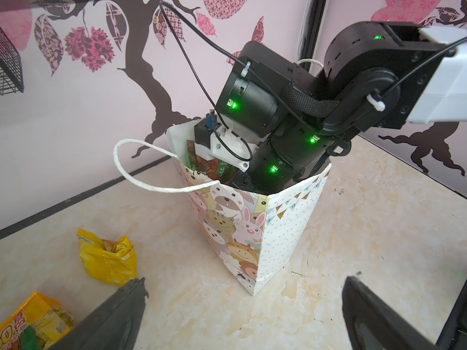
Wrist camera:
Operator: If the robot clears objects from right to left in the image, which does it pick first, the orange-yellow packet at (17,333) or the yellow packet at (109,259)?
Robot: the yellow packet
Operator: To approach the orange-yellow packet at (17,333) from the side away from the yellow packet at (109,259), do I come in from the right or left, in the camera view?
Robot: left
